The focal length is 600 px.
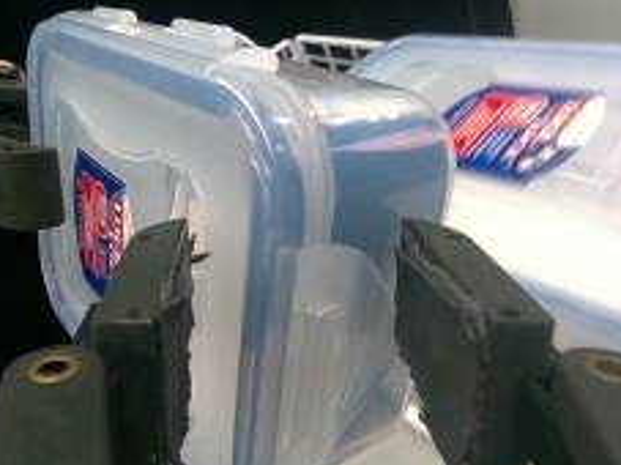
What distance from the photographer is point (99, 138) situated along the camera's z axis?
0.532 ft

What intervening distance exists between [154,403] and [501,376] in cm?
4.2

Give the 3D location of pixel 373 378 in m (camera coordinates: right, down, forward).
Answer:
(0.012, 0.030, 0.124)

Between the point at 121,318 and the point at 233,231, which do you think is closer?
the point at 121,318

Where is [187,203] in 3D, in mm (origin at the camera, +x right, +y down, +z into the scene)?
(-24, -6, 113)

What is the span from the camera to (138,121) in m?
0.136

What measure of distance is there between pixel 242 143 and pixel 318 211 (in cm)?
1.6

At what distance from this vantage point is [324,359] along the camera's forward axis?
0.105m

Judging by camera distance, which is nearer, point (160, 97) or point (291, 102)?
point (291, 102)

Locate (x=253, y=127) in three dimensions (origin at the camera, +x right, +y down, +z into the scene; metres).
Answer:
(-0.009, -0.016, 0.089)

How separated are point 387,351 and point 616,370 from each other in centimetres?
5.8

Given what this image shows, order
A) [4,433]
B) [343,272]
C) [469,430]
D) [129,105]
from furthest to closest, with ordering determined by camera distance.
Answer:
[129,105], [343,272], [469,430], [4,433]

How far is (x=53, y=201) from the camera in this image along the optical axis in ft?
0.527

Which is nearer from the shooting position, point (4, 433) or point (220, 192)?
point (4, 433)

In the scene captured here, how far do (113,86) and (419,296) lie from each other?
0.320ft

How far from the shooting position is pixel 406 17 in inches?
55.29

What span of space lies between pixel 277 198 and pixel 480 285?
3.1 centimetres

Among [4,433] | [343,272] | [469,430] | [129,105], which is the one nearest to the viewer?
[4,433]

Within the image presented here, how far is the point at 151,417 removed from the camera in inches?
2.78

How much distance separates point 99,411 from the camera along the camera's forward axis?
0.056 metres

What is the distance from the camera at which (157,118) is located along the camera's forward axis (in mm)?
124

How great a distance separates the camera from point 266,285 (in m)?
0.091
